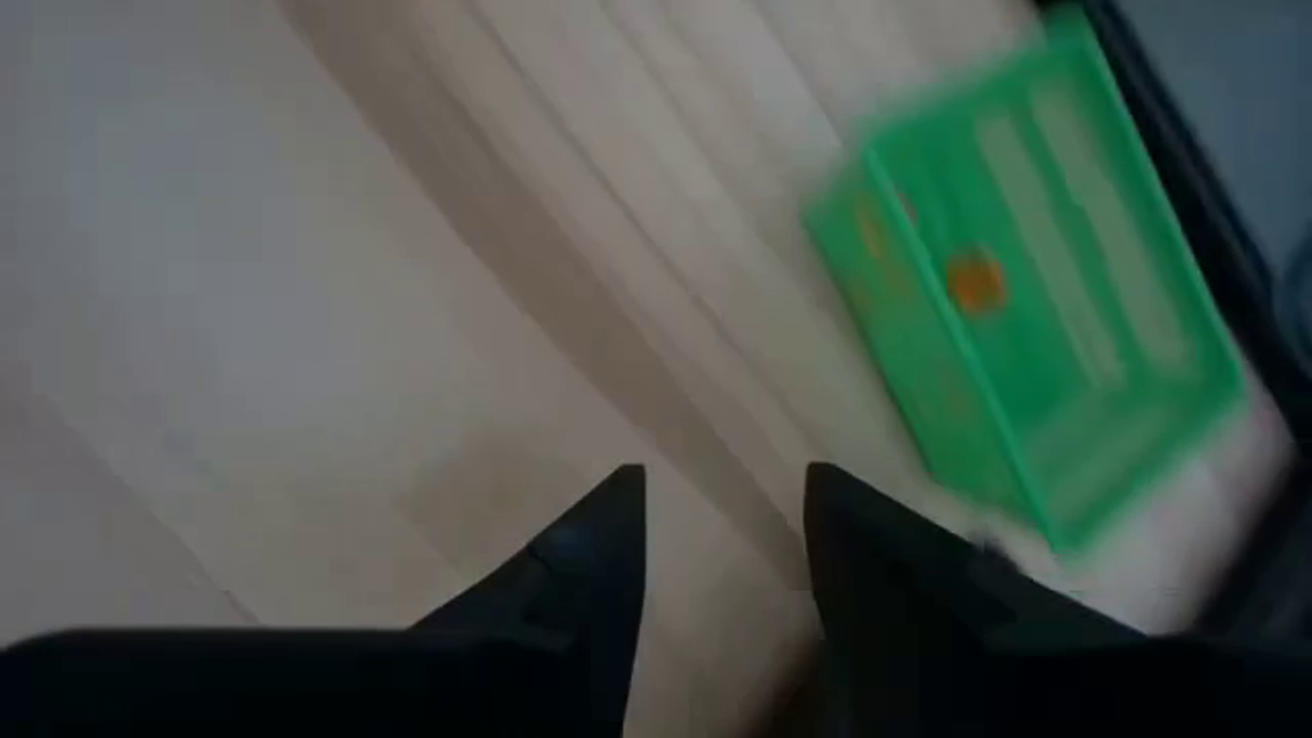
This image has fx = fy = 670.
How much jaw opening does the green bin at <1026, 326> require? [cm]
roughly 11.3 cm
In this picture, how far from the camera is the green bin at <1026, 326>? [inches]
About 10.8 in from the camera.
